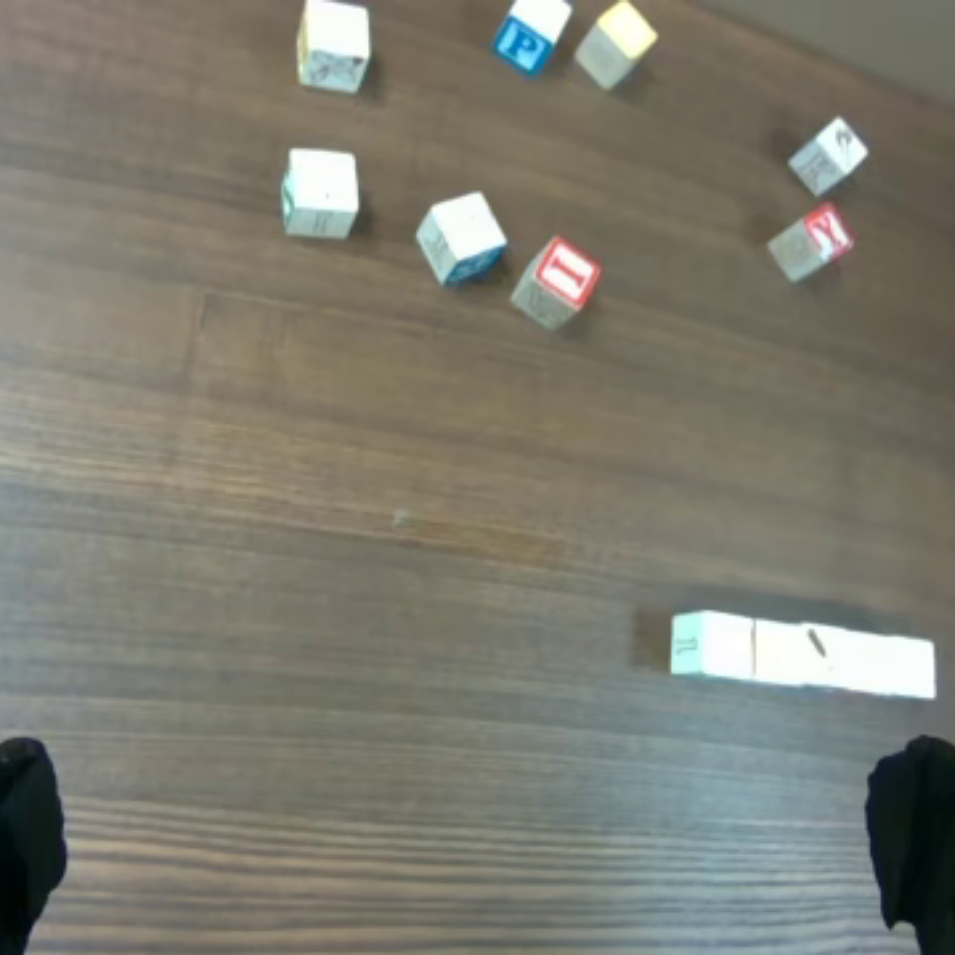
Estimate how far the pale block at pixel (317, 187) sits to the left or right of the gripper tips. Use a full sentence.
Answer:
The horizontal offset in the image from the tool tip to the pale block at pixel (317, 187) is 3 inches left.
I want to touch the wooden cube at pixel (335, 51). How should I move, in my own frame? Use a full sentence.
Answer:
The displacement from the fingertips to the wooden cube at pixel (335, 51) in the end-effector frame is 3 inches left, 3 inches up and 16 inches forward.
I want to know the distance between the gripper fingertips and the blue-marked cube at pixel (460, 237). Use a full sentence.
Answer:
The distance from the fingertips to the blue-marked cube at pixel (460, 237) is 14 inches.
How far should I advance the hand so its fingertips are level with the pale block at pixel (317, 187)? Use a full sentence.
Answer:
Along where the gripper points, the separation between its tips and the pale block at pixel (317, 187) is 14 inches.
